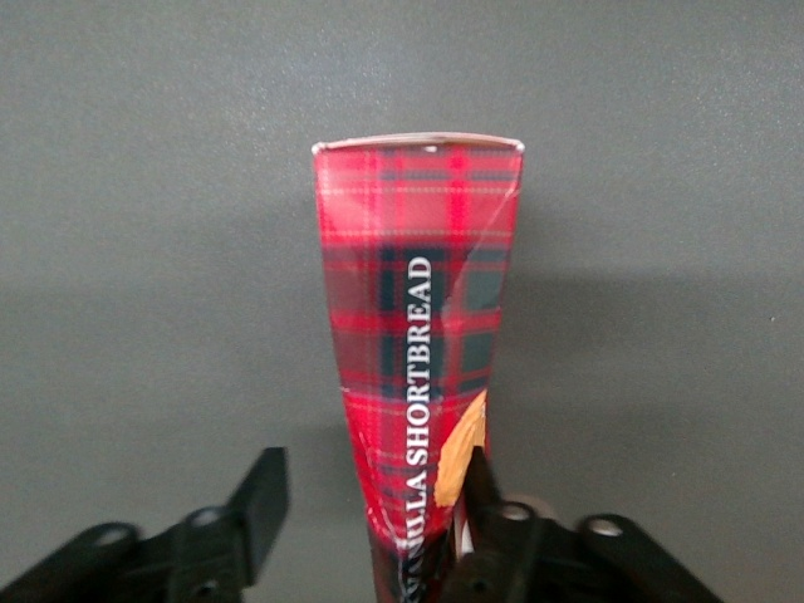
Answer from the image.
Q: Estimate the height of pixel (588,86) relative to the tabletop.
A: 0.0 inches.
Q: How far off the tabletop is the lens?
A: 7.7 inches.
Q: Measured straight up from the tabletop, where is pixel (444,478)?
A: 3.8 inches.
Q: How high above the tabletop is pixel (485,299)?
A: 3.8 inches.
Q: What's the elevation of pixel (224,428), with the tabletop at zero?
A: 0.0 inches.
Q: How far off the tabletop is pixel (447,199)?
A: 3.9 inches.
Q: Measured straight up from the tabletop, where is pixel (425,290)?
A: 4.0 inches.
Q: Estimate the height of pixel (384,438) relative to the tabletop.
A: 3.9 inches.
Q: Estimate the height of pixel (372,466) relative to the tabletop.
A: 3.8 inches.
